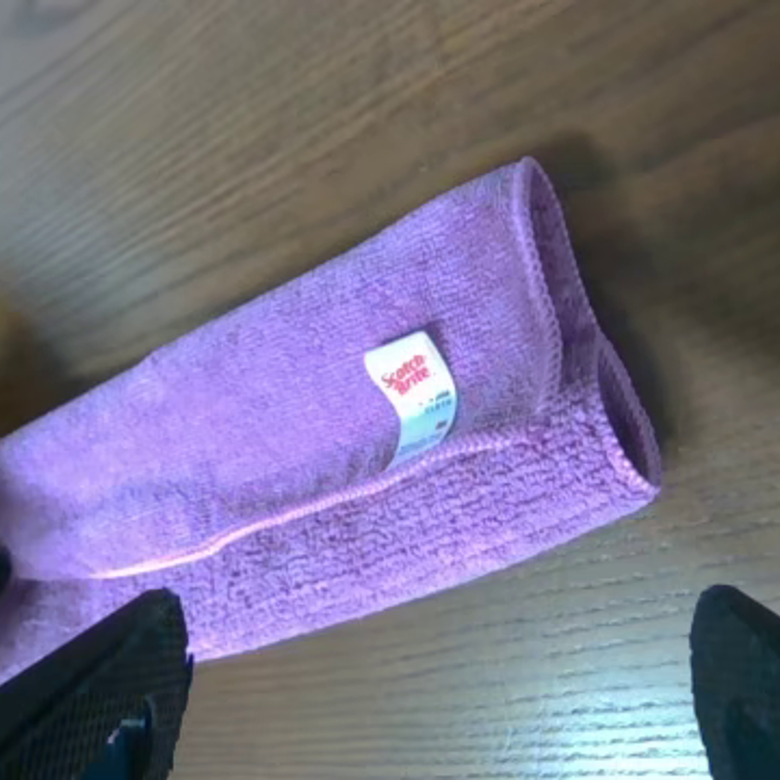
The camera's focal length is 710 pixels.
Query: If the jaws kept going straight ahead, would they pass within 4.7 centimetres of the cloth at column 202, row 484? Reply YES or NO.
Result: NO
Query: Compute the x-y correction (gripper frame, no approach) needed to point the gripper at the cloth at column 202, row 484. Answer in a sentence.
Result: Move the gripper 7.7 centimetres to the left and 5.6 centimetres down.
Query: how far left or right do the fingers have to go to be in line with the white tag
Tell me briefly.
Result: Best guess: 0.6 centimetres to the left.
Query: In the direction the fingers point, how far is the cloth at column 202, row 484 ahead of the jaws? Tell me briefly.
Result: It's 12.8 centimetres.
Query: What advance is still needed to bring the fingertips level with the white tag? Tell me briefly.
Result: Estimated 10.4 centimetres.
